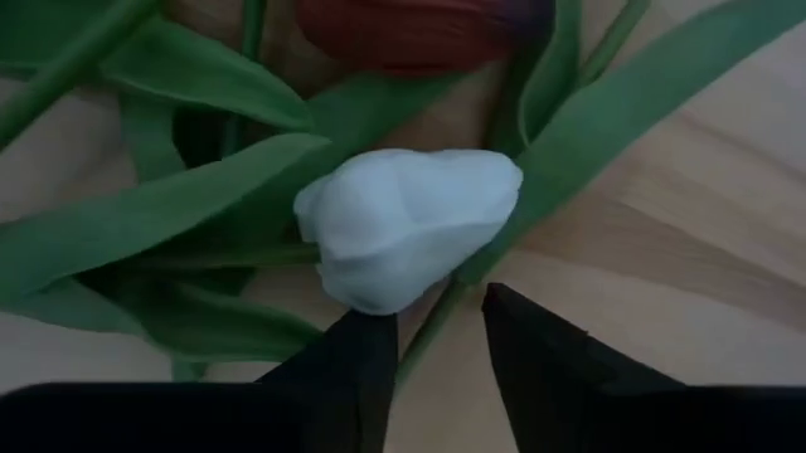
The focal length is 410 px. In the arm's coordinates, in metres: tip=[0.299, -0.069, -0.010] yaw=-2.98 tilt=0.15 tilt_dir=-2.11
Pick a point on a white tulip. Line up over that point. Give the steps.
White tulip: at (407, 209)
Spot straight below the gripper: (446, 297)
Offset right in the picture ≈ -0.012 m
Offset up in the picture ≈ 0.029 m
Picture right, in the arm's axes = (cos(yaw), sin(yaw)) = (cos(-2.98), sin(-2.98)) = (-0.987, -0.161)
Picture up, in the arm's axes = (-sin(yaw), cos(yaw)) = (0.161, -0.987)
Move = offset right × picture right + offset up × picture up = -0.012 × (-0.987, -0.161) + 0.029 × (0.161, -0.987) = (0.017, -0.027) m
Target = tip + move = (0.299, -0.069) + (0.017, -0.027) = (0.316, -0.096) m
Length of the move = √(0.017² + (-0.027)²) = 0.032 m
Lined up before the move (within 0.02 m)? 0.032 ≥ 0.02, so no
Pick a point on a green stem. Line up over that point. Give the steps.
Green stem: at (98, 39)
Spot straight below the gripper: (446, 297)
Offset right in the picture ≈ -0.071 m
Offset up in the picture ≈ 0.061 m
Picture right, in the arm's axes = (cos(yaw), sin(yaw)) = (cos(-2.98), sin(-2.98)) = (-0.987, -0.161)
Picture up, in the arm's axes = (-sin(yaw), cos(yaw)) = (0.161, -0.987)
Move = offset right × picture right + offset up × picture up = -0.071 × (-0.987, -0.161) + 0.061 × (0.161, -0.987) = (0.080, -0.049) m
Target = tip + move = (0.299, -0.069) + (0.080, -0.049) = (0.379, -0.118) m
Length of the move = √(0.080² + (-0.049)²) = 0.094 m
Lined up before the move (within 0.02 m)? 0.094 ≥ 0.02, so no
